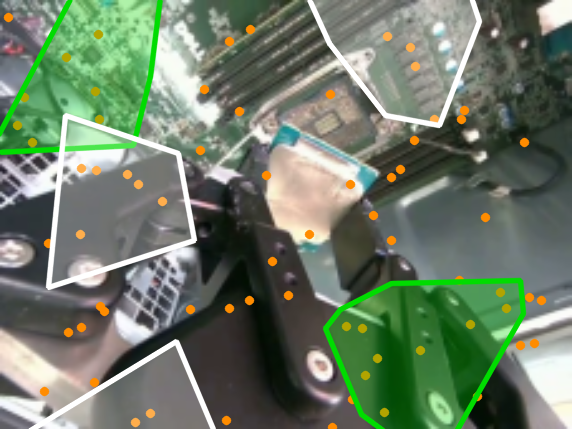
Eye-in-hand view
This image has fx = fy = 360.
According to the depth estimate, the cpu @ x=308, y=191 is 147 millimetres from the camera.
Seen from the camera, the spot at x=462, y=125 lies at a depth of 253 millimetres.
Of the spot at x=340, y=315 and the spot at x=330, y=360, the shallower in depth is the spot at x=330, y=360.
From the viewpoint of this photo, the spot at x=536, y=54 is 238 millimetres away.
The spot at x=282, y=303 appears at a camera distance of 71 millimetres.
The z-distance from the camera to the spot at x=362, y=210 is 146 millimetres.
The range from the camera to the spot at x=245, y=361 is 64 millimetres.
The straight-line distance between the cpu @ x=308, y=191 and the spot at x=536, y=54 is 210 millimetres.
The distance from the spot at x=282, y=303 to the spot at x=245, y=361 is 13 millimetres.
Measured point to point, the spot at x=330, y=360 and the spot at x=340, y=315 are 23 millimetres apart.
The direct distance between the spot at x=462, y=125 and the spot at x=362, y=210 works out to 157 millimetres.
